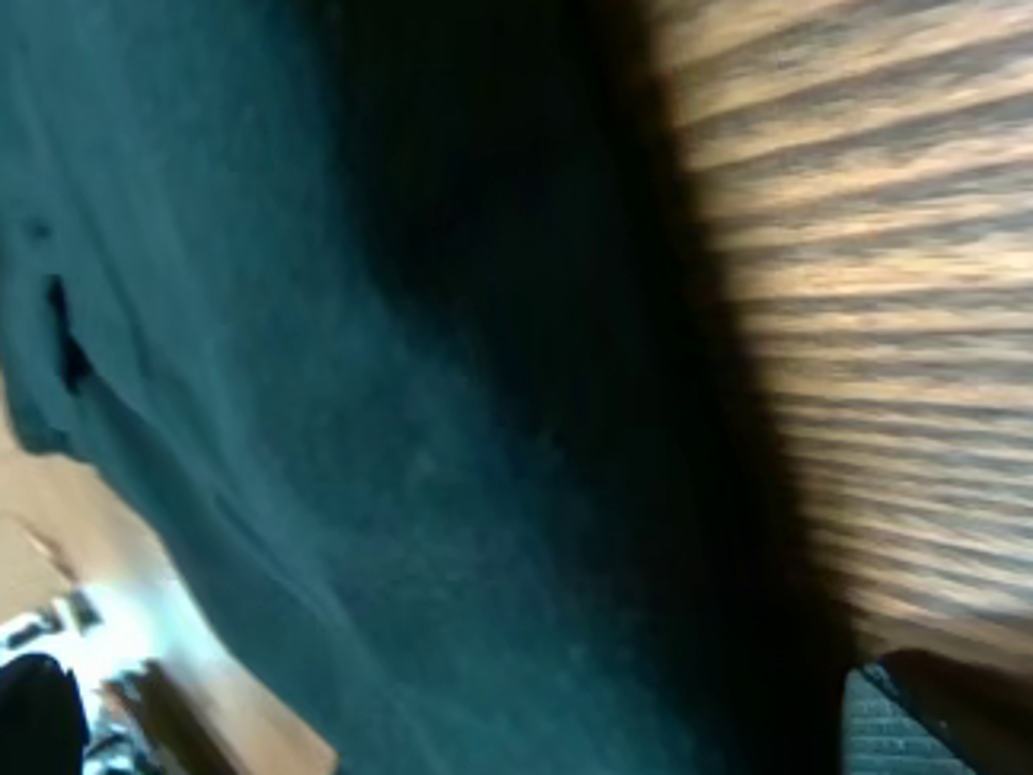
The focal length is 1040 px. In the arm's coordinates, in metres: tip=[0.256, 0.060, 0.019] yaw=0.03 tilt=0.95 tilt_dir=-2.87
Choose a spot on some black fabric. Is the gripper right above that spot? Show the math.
Black fabric: pixel (374, 403)
Spot straight below the gripper: (548, 655)
Gap right in the image ≈ -0.021 m
Gap up in the image ≈ 0.020 m
Image right, in the arm's axes = (cos(yaw), sin(yaw)) = (cos(0.03), sin(0.03)) = (1.000, 0.030)
Image up, in the arm's axes = (-sin(yaw), cos(yaw)) = (-0.030, 1.000)
Move = gap right × image right + gap up × image up = -0.021 × (1.000, 0.030) + 0.020 × (-0.030, 1.000) = (-0.022, 0.019) m
New position = tip + move = (0.256, 0.060) + (-0.022, 0.019) = (0.234, 0.079) m
Distance to move = √((-0.022)² + 0.019²) = 0.029 m
Lined up (within 0.02 m)? 0.029 ≥ 0.02, so no
